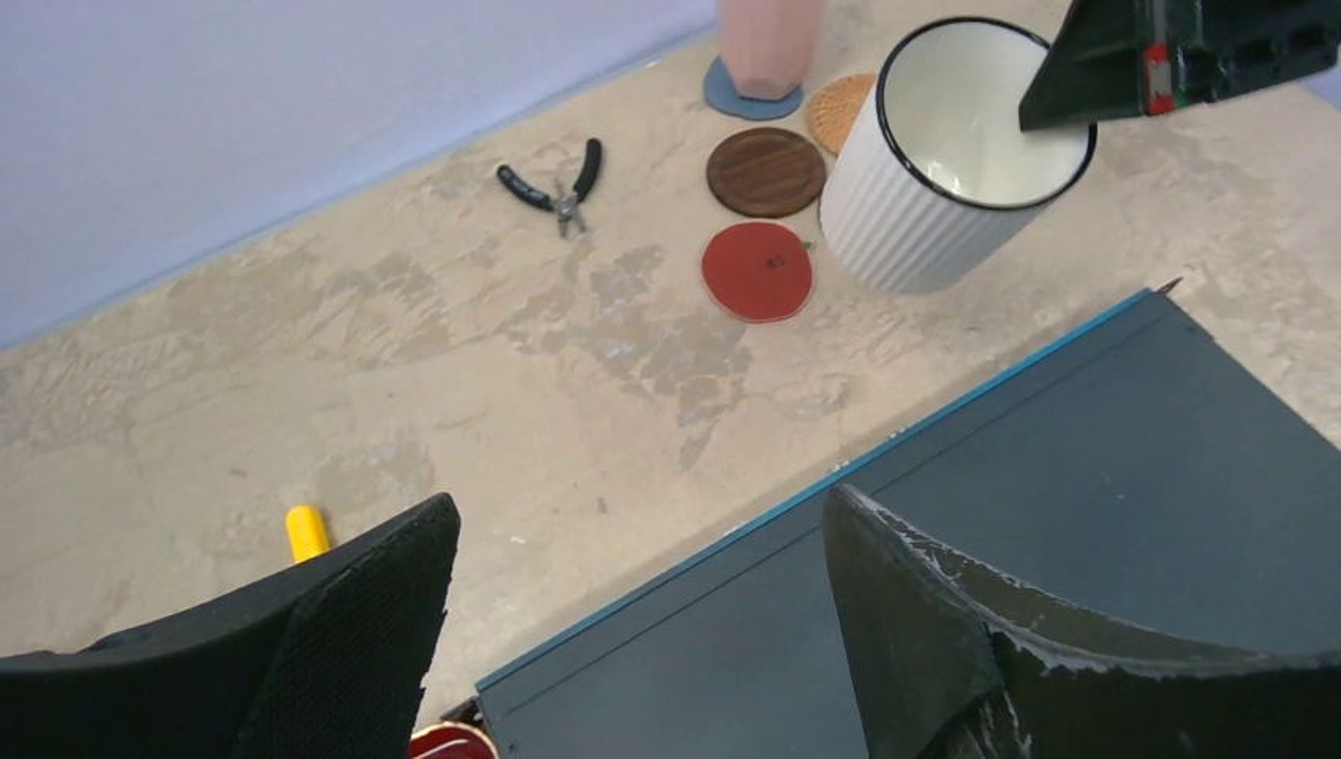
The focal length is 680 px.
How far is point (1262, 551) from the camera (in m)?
0.330
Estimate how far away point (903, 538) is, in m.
0.107
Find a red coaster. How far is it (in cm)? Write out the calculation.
Location: (756, 261)
Edge pixels: (702, 271), (812, 271)
Span in pixels = 812 - 702 = 110 px
True span ≈ 7.6 cm
Distance from the camera = focal length × true span / span in pixels = 680 × 7.6 / 110 = 47.0 cm
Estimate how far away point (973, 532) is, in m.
0.344
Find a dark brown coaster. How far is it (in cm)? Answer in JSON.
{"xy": [766, 165], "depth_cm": 52.0}
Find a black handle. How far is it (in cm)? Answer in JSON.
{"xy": [514, 182], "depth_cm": 52.0}
